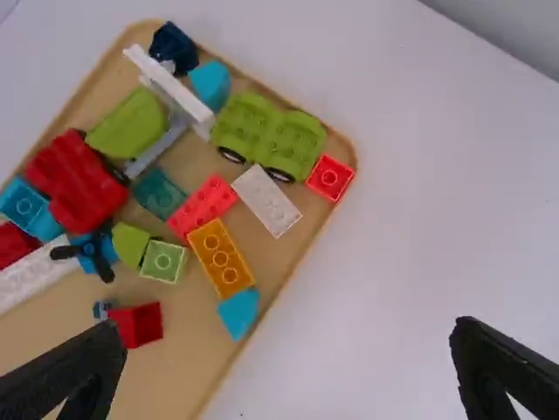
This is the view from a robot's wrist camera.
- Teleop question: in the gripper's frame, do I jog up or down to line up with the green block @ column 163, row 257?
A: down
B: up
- A: down
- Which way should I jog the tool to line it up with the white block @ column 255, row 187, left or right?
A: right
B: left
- B: left
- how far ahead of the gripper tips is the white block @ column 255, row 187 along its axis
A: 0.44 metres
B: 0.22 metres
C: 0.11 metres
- B: 0.22 metres
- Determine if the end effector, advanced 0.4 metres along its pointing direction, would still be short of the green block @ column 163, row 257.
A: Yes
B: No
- B: No
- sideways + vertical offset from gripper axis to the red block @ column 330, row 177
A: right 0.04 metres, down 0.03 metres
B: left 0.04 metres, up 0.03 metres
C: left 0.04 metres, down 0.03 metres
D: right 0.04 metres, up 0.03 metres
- A: right 0.04 metres, down 0.03 metres
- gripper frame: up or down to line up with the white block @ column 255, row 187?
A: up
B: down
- B: down
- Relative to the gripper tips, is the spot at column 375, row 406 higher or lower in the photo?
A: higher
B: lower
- B: lower
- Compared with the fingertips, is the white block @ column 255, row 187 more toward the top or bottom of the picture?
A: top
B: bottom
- A: top
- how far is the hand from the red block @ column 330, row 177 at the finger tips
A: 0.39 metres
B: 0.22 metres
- B: 0.22 metres
